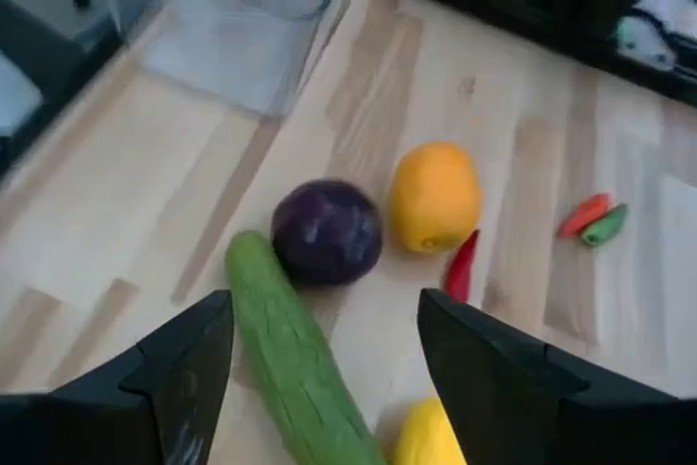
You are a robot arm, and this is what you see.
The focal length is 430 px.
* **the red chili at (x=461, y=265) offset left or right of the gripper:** right 105 mm
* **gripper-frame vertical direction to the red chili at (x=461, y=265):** down
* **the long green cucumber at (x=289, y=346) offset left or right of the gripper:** left 11 mm
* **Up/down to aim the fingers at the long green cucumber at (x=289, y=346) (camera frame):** down
